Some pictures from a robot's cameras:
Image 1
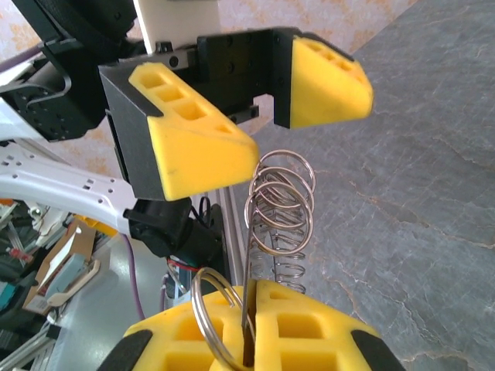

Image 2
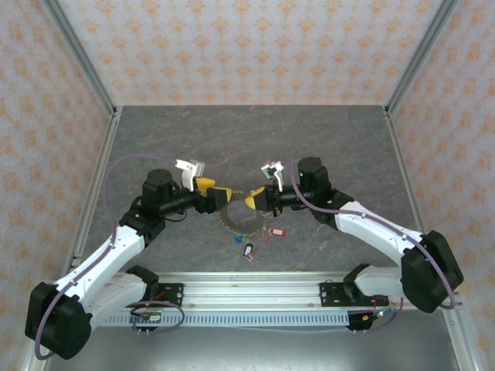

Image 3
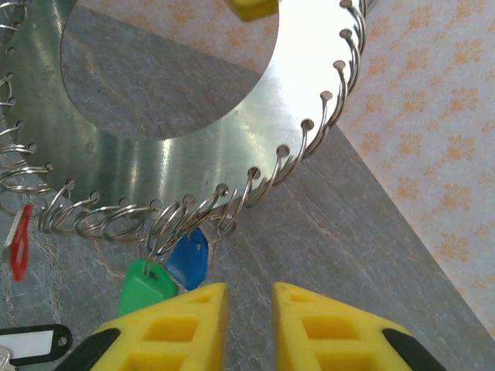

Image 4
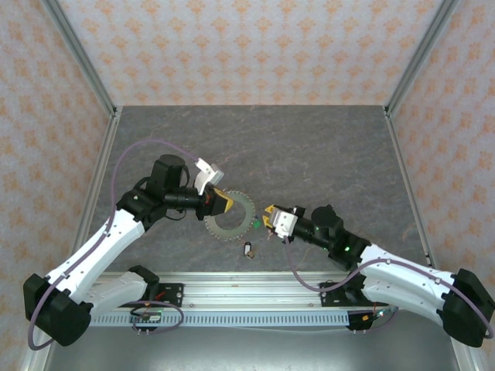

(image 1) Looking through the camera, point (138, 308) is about 53cm away.
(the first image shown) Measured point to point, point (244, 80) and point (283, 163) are 33cm apart.
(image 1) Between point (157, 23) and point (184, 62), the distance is 2cm.
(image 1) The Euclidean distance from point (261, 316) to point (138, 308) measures 54cm.
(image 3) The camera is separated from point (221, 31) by 70cm.
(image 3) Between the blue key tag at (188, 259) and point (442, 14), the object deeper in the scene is point (442, 14).
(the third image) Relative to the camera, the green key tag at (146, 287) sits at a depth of 11cm.
